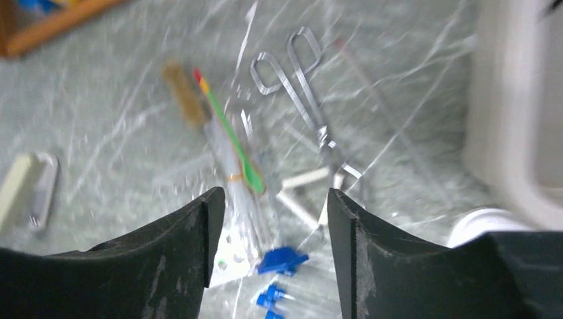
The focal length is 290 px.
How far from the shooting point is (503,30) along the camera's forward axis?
0.869ft

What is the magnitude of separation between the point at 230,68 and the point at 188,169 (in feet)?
0.43

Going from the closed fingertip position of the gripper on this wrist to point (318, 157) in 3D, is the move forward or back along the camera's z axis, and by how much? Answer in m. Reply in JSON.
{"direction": "forward", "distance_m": 0.158}

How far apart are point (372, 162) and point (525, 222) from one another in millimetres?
139

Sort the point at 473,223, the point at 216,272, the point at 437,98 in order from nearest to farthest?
the point at 473,223
the point at 437,98
the point at 216,272

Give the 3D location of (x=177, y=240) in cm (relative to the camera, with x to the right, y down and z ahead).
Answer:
(-3.3, 2.5, 8.7)

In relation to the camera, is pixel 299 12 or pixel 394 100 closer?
pixel 394 100

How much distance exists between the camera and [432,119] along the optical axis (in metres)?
0.28

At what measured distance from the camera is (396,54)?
289 millimetres

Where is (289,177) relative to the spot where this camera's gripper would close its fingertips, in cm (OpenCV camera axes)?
(0.8, 0.3, 16.6)

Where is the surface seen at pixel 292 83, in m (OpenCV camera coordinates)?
(0.006, -0.082, 0.316)

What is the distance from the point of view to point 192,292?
101 mm

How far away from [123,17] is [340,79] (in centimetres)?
30.2

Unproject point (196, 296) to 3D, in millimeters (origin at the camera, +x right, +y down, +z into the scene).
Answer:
(-34, 52, 107)

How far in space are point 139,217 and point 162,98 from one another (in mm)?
155

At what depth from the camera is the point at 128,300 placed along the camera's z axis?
2.36 inches

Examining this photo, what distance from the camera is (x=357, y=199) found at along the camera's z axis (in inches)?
11.63

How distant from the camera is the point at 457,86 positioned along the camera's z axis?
273 mm

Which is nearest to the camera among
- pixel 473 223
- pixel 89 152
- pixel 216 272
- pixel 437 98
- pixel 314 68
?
pixel 473 223

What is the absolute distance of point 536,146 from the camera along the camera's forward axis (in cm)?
25.6

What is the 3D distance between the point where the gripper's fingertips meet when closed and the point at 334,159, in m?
0.16

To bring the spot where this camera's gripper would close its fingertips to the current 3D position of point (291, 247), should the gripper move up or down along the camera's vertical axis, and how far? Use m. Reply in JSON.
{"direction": "down", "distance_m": 0.071}

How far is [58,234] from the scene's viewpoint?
0.40m

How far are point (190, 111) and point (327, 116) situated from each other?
160mm

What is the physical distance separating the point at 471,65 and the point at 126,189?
0.42 metres

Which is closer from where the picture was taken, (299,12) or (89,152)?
(299,12)

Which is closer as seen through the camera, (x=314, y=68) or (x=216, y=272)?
(x=314, y=68)
